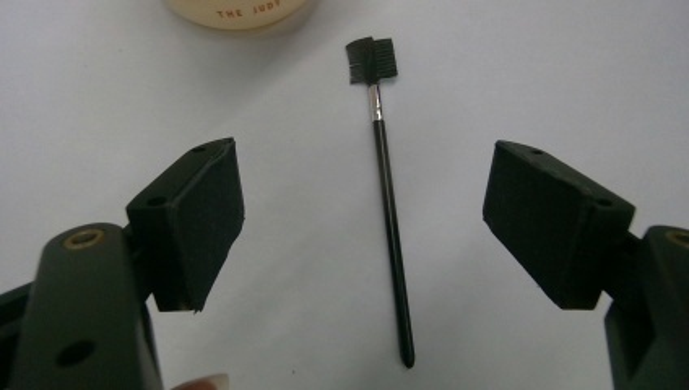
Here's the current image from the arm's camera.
<question>Is it pixel x=385, y=60 or pixel x=558, y=346 that's closer to the camera?</question>
<answer>pixel x=558, y=346</answer>
<question>What's the camera depth reading for the thin black brush at pixel x=390, y=226? In m, please. Just the number.</question>
<answer>0.169</answer>
<question>Estimate depth: pixel x=259, y=137. In m, please. Just the number.</question>
<answer>0.181</answer>
<question>From where this photo was taken, how far away is pixel x=21, y=241? In m, please. Just the number.</question>
<answer>0.165</answer>
<question>What's the camera's distance to pixel x=463, y=239? In m, please. Just the number.</question>
<answer>0.170</answer>
<question>Camera-to-pixel x=155, y=57 range? In m, please. Just the number.</question>
<answer>0.191</answer>
